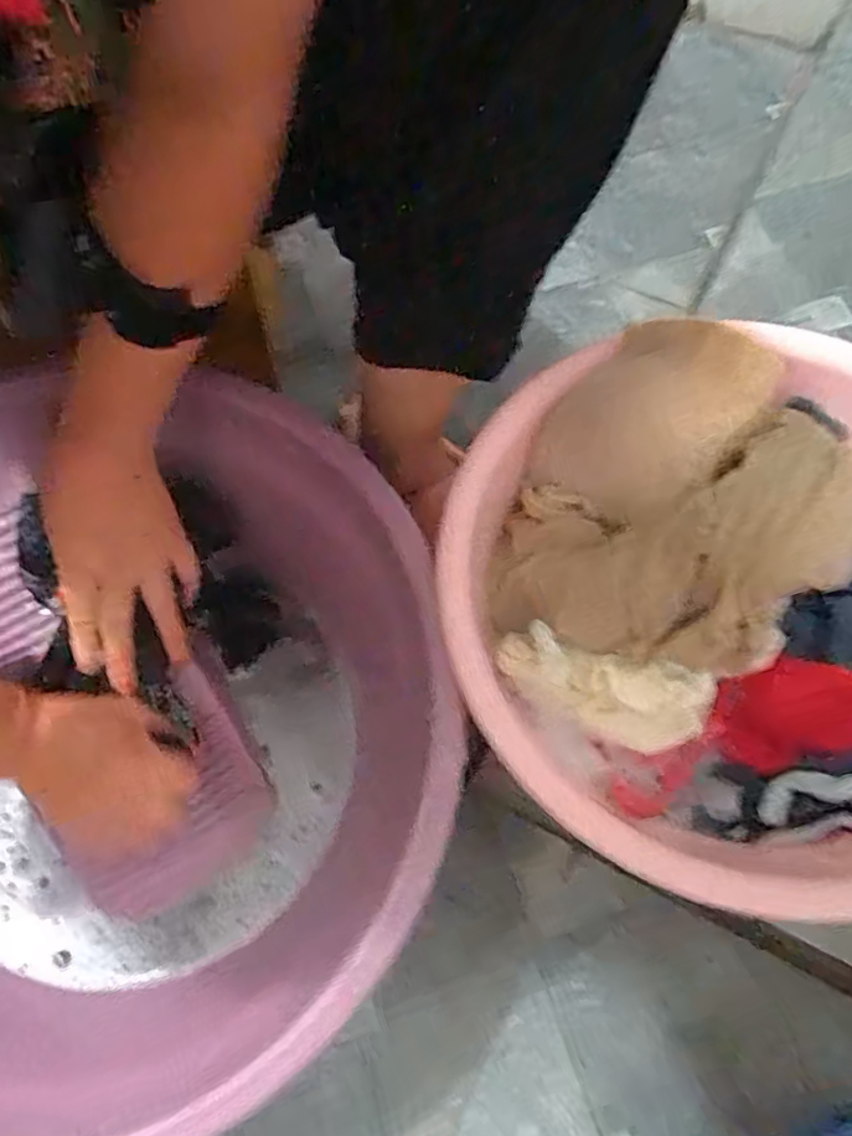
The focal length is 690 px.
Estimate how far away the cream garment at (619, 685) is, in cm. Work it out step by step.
Edge pixels: (494, 656), (707, 723)
Real span ≈ 14.2 cm
Span in the image = √((707 - 494)² + (723 - 656)²) = 223 px
Depth = focal length · real span / span in the image = 690 · 14.2 / 223 = 43.9 cm
